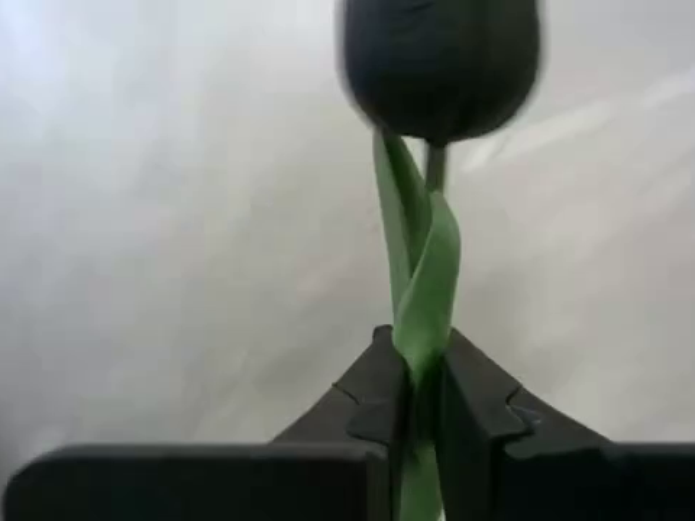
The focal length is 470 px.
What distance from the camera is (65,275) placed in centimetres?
17.5

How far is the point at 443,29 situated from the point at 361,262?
10.3 cm

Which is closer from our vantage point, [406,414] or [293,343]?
[406,414]

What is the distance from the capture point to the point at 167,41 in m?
0.169

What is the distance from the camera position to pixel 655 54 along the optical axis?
15.8 centimetres

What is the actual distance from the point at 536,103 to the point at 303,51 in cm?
8.4

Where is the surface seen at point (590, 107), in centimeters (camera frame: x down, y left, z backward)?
(-5.4, -8.5, -16.0)

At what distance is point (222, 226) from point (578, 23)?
0.474ft

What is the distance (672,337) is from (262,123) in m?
0.166

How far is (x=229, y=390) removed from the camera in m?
0.174

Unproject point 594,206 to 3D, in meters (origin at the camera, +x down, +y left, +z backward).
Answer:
(-0.019, -0.088, -0.162)

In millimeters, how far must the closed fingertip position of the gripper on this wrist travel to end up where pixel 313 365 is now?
71

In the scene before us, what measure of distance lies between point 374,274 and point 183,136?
0.084 metres

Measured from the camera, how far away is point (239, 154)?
0.169 metres

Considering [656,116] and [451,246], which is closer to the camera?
[451,246]

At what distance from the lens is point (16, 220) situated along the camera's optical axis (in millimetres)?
175

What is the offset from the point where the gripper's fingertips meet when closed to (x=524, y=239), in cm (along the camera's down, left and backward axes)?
(-2.8, -4.8, -5.6)

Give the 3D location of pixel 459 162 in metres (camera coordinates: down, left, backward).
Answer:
(-0.034, -0.040, -0.164)

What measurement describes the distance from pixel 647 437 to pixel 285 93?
181mm

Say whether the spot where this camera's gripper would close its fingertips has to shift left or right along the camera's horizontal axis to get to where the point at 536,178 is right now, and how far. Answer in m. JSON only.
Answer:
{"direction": "right", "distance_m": 0.051}

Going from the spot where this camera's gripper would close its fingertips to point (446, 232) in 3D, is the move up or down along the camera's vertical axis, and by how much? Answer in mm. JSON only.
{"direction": "up", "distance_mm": 25}

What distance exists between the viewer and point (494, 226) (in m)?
0.165

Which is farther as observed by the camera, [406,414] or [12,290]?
[12,290]

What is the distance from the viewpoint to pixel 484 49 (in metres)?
0.073

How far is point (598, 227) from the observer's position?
162 mm
